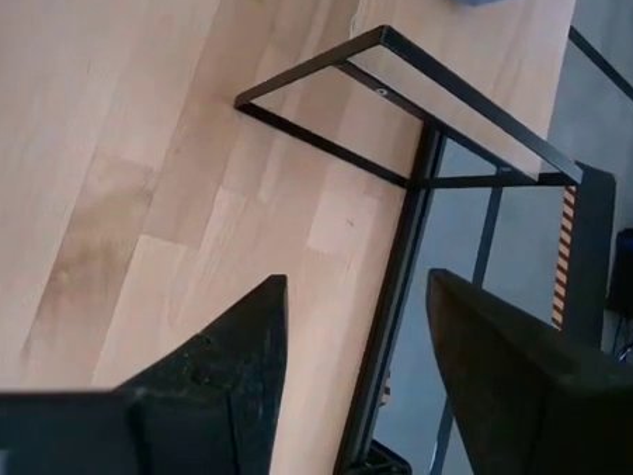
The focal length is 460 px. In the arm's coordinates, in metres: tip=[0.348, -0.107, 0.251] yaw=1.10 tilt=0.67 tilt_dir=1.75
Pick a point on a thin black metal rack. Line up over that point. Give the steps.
Thin black metal rack: at (418, 184)
Spot straight below the gripper: (129, 252)
Error right in the image ≈ 0.277 m
Error up in the image ≈ 0.065 m
Image right, in the arm's axes = (cos(yaw), sin(yaw)) = (cos(1.10), sin(1.10)) = (0.454, 0.891)
Image up, in the arm's axes = (-sin(yaw), cos(yaw)) = (-0.891, 0.454)
Move = error right × image right + error up × image up = 0.277 × (0.454, 0.891) + 0.065 × (-0.891, 0.454) = (0.068, 0.276) m
Goal = tip + move = (0.348, -0.107) + (0.068, 0.276) = (0.416, 0.169) m
Length of the move = √(0.068² + 0.276²) = 0.284 m
Lined up before moving (within 0.02 m)? 0.284 ≥ 0.02, so no
